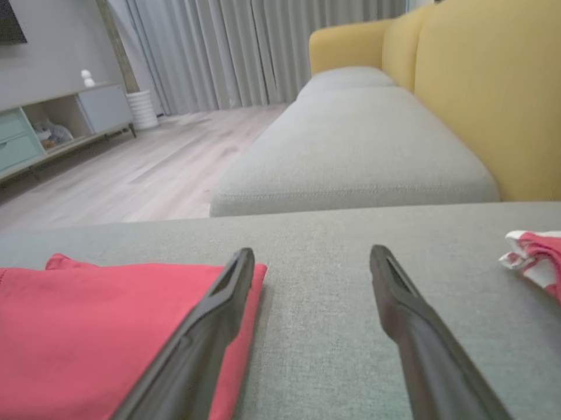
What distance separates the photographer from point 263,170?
0.596 metres

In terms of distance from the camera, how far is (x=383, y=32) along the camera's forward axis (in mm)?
2255

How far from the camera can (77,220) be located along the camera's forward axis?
1.414 m

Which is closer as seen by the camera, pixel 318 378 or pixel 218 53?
pixel 318 378

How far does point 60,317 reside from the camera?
0.198 metres

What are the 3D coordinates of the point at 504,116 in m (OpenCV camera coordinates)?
(0.433, -0.183, 0.525)

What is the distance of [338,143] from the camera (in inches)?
24.67

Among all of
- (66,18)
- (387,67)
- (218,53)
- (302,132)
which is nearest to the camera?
(302,132)

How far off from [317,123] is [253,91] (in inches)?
118.55

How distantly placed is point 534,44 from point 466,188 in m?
0.259

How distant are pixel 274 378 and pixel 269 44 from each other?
3.671m

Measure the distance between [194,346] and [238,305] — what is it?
0.021 metres

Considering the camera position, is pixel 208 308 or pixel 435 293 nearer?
pixel 208 308

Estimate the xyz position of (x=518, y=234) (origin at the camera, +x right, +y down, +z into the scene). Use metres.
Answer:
(0.170, 0.017, 0.187)

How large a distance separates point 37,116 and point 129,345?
2872mm

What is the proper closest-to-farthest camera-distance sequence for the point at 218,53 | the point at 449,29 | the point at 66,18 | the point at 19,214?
the point at 449,29
the point at 19,214
the point at 66,18
the point at 218,53

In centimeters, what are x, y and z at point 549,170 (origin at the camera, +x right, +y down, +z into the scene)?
(43.0, -6.6, 41.9)

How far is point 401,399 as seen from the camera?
14.5 centimetres

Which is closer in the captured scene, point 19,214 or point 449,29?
point 449,29

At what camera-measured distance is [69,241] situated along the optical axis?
1.360 feet

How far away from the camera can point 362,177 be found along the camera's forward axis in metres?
0.513

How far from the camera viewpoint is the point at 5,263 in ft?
1.246

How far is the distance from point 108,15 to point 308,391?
11.992 ft
